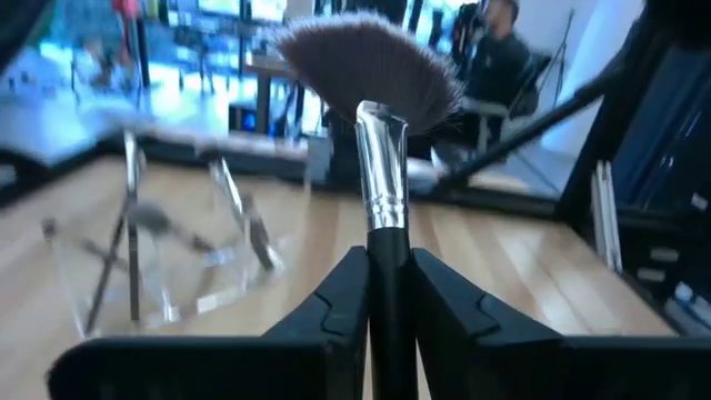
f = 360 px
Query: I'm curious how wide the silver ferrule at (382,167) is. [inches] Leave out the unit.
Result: 0.5
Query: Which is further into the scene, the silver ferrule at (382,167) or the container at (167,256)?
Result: container
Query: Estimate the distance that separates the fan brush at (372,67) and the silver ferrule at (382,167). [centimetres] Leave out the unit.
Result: 3.7
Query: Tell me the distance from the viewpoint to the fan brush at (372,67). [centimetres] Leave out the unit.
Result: 12.1
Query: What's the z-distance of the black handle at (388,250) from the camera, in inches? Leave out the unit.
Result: 3.9
